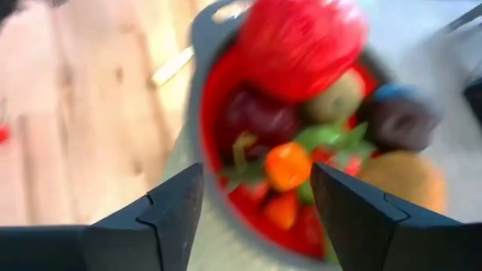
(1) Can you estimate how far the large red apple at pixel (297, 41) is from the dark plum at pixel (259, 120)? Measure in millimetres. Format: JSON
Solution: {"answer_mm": 60}
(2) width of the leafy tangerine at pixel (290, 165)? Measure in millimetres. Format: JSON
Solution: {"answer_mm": 36}
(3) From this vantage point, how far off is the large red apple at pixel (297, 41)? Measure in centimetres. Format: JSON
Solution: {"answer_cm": 13.4}
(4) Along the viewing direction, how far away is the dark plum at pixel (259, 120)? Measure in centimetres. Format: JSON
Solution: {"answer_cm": 17.4}
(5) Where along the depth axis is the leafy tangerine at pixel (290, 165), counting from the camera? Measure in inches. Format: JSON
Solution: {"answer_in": 6.8}
